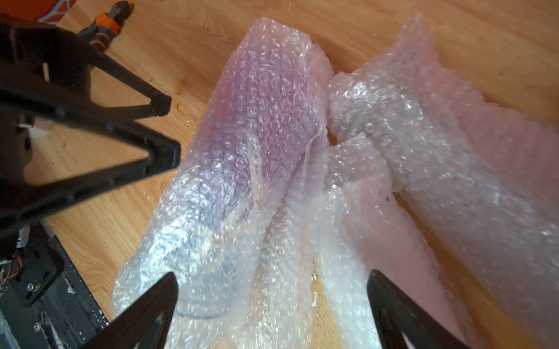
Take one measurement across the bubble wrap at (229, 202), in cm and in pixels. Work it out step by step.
Physical size ≈ 22.2 cm
Endpoints: (175, 310), (311, 42)
Size in the image = sqrt((311 - 175)^2 + (310 - 42)^2) = 301 px
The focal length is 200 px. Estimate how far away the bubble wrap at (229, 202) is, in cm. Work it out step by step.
Distance = focal length * physical size / size in the image = 200 * 22.2 / 301 = 14.8 cm
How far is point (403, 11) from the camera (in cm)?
26.6
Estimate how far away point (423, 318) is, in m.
0.065
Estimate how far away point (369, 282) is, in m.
0.096
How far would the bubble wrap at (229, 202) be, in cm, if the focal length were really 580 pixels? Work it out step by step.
Distance = focal length * physical size / size in the image = 580 * 22.2 / 301 = 42.8 cm
